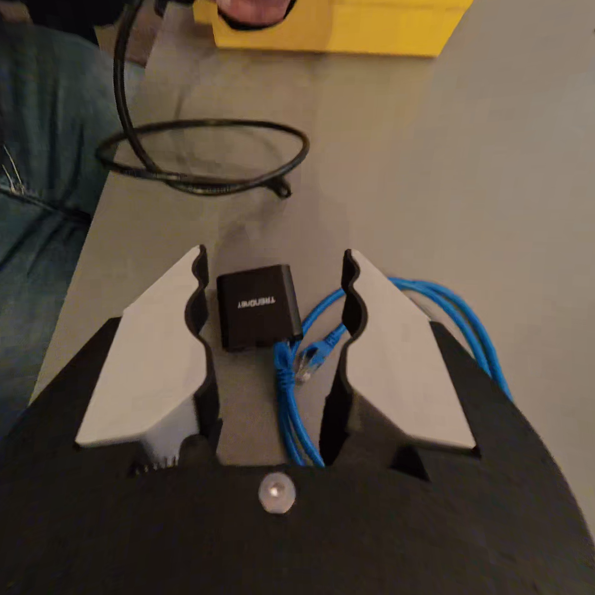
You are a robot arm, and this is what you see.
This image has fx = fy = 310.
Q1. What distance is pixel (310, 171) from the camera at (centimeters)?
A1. 28.2 cm.

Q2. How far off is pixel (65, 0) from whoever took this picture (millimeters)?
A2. 225 mm.

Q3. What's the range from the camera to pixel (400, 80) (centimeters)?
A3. 34.8 cm.

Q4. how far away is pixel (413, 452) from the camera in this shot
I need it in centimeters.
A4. 6.5 cm.

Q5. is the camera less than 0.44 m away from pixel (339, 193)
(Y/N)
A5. Y.

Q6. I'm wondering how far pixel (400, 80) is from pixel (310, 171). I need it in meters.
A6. 0.181 m.

